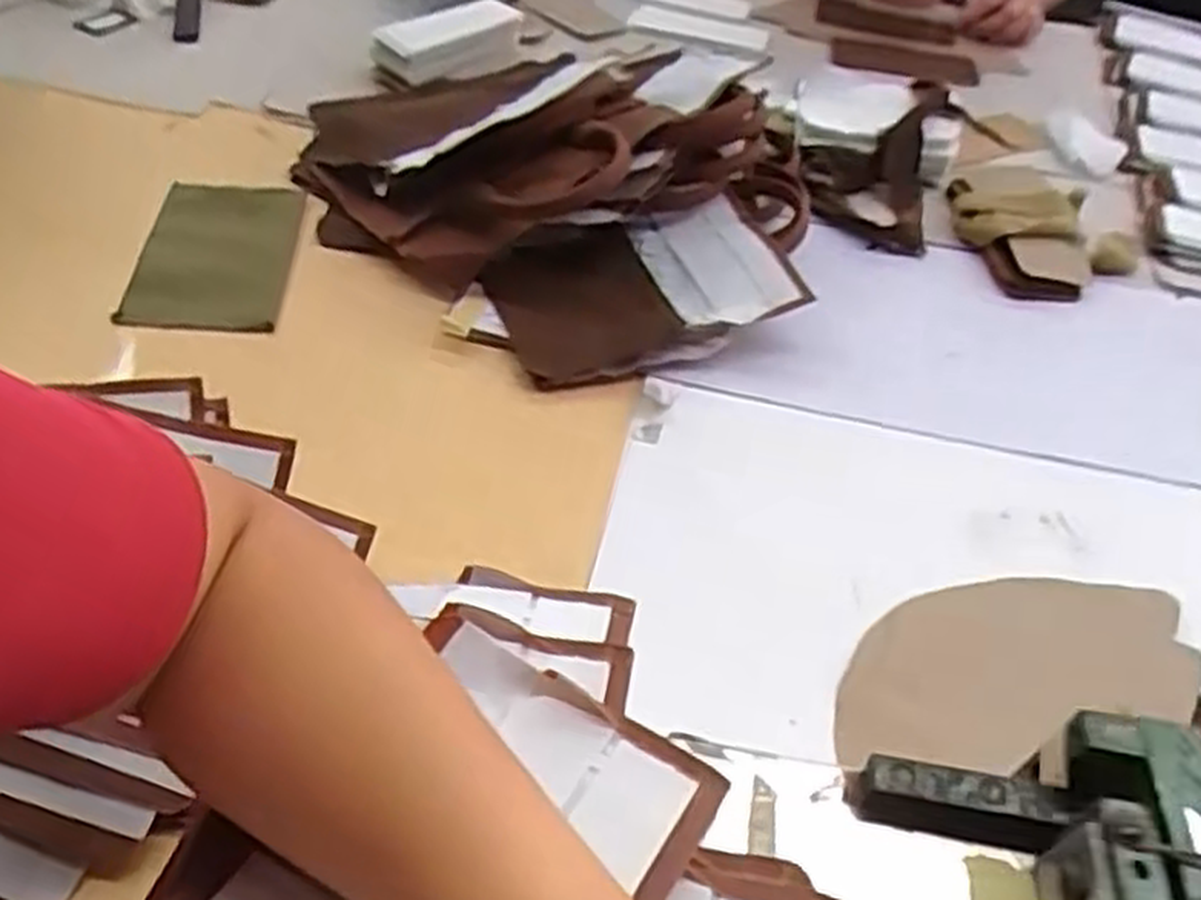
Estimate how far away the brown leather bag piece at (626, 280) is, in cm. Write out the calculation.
Edges: (504, 329), (787, 259)
Actual span ≈ 21.9 cm
Span in pixels = √((787 − 504)² + (329 − 259)²) = 292 px
Focal length ≈ 1020 px
Distance from the camera = focal length × actual span / span in pixels = 1020 × 21.9 / 292 = 76.5 cm
